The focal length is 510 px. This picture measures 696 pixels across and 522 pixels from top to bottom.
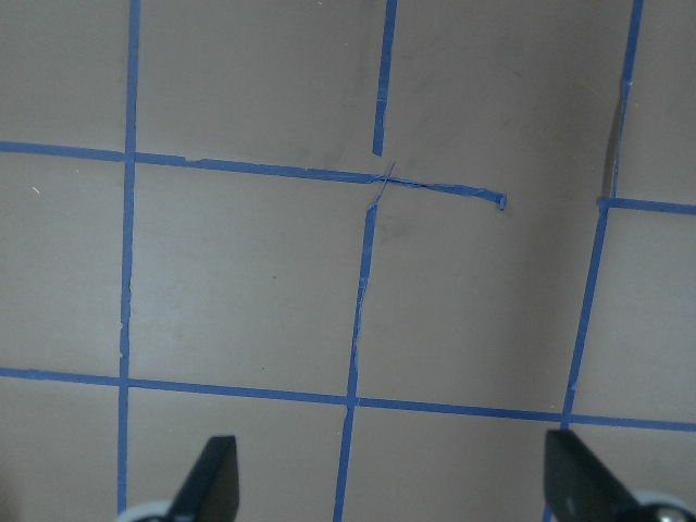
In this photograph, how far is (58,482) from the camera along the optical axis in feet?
1.839

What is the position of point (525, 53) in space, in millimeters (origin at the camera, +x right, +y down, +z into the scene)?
(171, -203, 489)

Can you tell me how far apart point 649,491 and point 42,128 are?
0.758m

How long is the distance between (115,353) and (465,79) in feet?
1.500

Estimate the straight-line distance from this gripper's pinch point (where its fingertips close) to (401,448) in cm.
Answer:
42.8

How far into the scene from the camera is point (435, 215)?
51.6cm

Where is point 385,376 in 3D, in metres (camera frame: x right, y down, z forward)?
(0.039, 0.123, 0.545)

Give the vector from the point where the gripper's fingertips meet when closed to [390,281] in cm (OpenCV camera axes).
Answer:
(3.1, -3.9, 36.6)

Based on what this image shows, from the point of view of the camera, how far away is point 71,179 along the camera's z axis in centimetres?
50.4

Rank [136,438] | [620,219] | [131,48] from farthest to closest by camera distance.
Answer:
[136,438]
[620,219]
[131,48]

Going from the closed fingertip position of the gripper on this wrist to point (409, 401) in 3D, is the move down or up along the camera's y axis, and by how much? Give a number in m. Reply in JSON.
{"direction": "down", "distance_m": 0.094}

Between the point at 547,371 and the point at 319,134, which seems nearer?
the point at 319,134

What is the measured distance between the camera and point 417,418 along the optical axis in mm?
554

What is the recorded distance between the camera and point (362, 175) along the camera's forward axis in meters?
0.508

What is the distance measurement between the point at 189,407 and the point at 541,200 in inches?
16.95

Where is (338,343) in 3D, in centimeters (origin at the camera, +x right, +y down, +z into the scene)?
(-1.1, 8.5, 53.8)

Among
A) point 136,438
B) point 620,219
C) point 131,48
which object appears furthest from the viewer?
point 136,438

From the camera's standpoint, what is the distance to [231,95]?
492mm

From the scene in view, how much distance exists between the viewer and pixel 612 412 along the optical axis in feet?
1.824

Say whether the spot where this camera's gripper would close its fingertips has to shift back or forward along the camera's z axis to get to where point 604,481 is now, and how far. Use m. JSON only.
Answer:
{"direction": "back", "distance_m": 0.045}

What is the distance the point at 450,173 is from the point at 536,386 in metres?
0.250

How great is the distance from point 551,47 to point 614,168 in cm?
13.6

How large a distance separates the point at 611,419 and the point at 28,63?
0.706 m

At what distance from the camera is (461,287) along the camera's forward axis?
20.82 inches

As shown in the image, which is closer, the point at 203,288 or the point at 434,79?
the point at 434,79

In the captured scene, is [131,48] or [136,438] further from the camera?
[136,438]

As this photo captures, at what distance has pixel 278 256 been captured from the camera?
20.49 inches
